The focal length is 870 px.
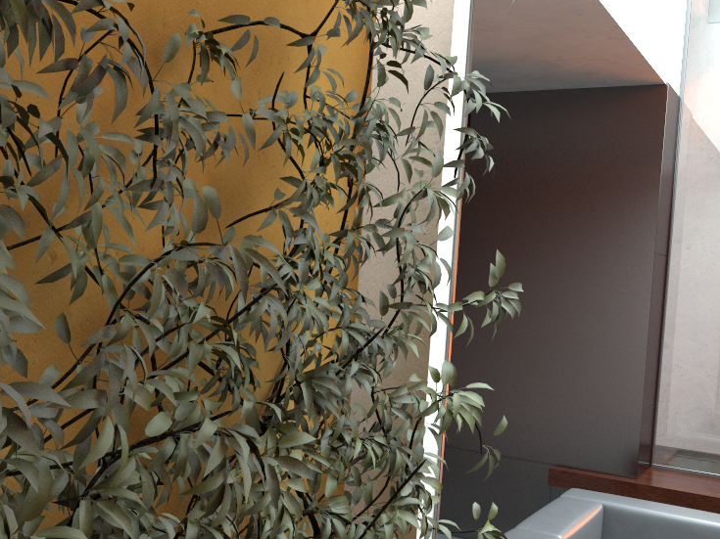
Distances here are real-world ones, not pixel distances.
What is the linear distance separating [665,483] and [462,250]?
1939 millimetres

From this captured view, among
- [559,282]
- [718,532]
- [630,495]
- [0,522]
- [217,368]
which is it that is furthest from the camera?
[559,282]

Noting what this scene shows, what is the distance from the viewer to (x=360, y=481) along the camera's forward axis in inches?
95.5

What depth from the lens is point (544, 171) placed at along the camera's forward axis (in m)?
5.64

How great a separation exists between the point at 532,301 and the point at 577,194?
0.74 metres

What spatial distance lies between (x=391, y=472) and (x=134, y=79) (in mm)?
1109

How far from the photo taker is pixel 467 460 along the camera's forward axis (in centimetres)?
582

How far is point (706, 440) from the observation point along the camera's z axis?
556cm

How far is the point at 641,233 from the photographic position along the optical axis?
5339 mm

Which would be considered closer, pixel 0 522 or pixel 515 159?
pixel 0 522

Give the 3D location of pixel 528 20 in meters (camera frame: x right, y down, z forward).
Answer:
(0.80, -1.19, 4.22)

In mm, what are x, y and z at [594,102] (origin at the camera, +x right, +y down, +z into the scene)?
(1459, -1043, 5513)

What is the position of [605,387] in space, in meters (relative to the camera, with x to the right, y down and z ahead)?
(1.52, 0.74, 5.40)

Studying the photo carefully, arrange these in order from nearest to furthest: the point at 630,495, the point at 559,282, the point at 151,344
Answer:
the point at 151,344 → the point at 630,495 → the point at 559,282

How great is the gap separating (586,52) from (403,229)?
303cm

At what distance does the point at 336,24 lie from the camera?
2039mm

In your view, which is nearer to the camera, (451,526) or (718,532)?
(718,532)

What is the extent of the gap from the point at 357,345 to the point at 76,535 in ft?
3.69

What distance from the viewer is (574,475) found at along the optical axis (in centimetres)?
538

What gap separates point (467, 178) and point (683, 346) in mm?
3795

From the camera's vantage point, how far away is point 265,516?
1806mm

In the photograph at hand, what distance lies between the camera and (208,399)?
137 centimetres

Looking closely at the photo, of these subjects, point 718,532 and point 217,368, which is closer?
point 217,368
